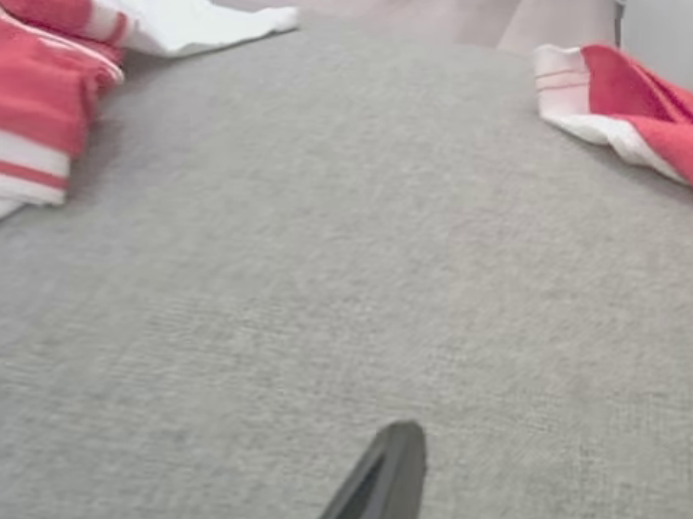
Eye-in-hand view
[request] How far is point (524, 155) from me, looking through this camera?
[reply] 27.2 cm
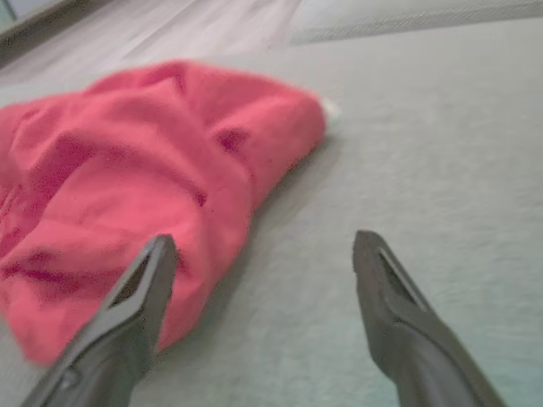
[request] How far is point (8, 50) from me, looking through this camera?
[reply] 237.9 cm
